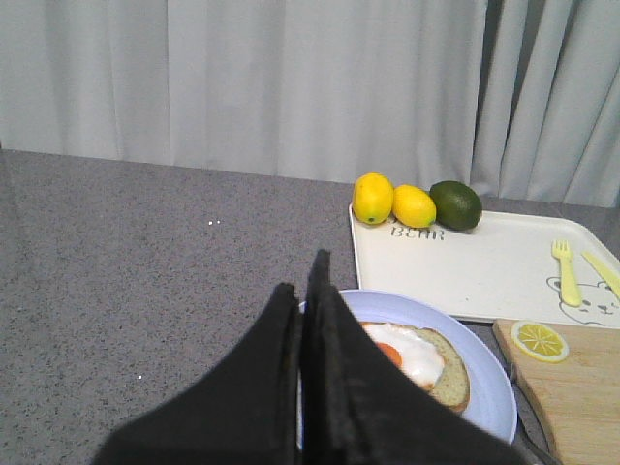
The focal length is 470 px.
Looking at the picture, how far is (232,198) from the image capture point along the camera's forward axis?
29.85 inches

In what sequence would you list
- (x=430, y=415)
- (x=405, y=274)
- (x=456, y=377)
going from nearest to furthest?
(x=430, y=415), (x=456, y=377), (x=405, y=274)

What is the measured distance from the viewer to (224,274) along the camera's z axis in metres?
0.58

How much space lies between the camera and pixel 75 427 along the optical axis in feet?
1.27

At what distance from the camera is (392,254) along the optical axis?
0.66 m

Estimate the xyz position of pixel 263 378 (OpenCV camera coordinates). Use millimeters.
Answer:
(-7, 26, 74)

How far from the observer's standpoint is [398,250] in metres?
0.67

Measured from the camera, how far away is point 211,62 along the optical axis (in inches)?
29.38

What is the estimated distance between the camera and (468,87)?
2.463 feet

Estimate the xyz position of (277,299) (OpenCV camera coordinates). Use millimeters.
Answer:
(-8, 21, 113)

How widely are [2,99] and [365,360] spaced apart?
89.9 cm

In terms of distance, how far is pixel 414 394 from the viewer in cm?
7.2

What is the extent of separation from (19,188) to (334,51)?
521 millimetres

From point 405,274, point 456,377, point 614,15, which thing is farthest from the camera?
point 614,15

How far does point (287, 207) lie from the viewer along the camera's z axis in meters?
0.75

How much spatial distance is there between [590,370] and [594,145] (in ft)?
1.57

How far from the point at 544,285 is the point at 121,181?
2.114 ft

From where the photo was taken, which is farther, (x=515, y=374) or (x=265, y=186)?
(x=265, y=186)

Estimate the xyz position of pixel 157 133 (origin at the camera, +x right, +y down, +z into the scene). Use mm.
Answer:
(-260, -132, 808)

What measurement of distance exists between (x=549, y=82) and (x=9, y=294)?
806 millimetres

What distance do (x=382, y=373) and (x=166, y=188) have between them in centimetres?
73.1

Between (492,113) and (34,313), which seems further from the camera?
(492,113)

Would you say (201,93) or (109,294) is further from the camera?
(201,93)
